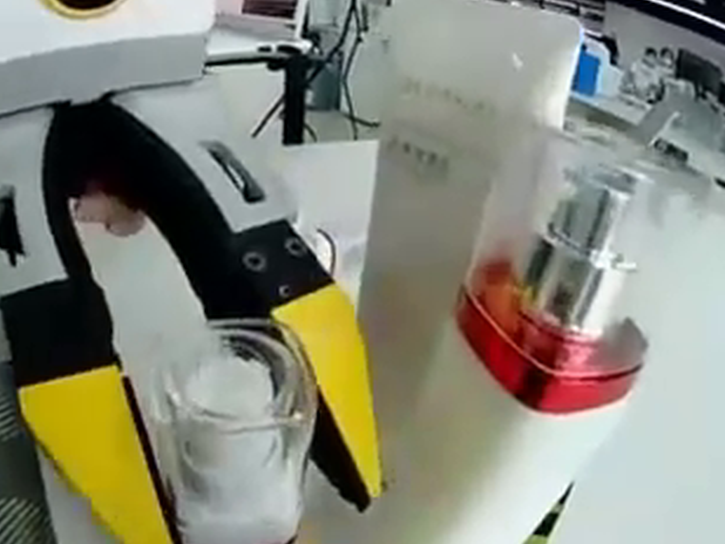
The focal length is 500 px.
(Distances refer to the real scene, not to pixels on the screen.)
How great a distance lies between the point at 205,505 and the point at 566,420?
0.075m

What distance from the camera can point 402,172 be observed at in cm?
13.5

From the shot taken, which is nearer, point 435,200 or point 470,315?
point 470,315

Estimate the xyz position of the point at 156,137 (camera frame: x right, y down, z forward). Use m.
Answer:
(-0.054, -0.039, 0.124)

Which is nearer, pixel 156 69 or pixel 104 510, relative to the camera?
pixel 104 510

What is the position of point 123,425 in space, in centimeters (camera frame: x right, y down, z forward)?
(-4.3, 2.7, 7.8)

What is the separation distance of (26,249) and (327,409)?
0.075m

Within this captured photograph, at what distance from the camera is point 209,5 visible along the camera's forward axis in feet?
0.397

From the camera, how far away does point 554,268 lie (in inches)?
3.59

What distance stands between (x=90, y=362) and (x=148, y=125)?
0.074 meters

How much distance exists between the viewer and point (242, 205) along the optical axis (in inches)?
4.75

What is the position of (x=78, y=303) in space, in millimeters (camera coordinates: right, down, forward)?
(-56, 5, 87)

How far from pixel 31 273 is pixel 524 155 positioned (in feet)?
0.356

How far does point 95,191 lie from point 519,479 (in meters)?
0.149

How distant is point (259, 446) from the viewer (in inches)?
3.12

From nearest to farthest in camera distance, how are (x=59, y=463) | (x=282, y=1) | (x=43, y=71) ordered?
(x=59, y=463) → (x=43, y=71) → (x=282, y=1)

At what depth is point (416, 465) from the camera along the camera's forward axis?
0.396ft

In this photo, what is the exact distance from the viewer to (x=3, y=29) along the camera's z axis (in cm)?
8.6

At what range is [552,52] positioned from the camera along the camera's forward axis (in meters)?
0.096

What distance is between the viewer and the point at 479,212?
0.117m

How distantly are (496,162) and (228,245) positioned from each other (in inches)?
2.59

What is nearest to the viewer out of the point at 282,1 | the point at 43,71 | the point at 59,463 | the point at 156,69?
the point at 59,463

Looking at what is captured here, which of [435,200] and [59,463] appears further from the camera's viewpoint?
[435,200]
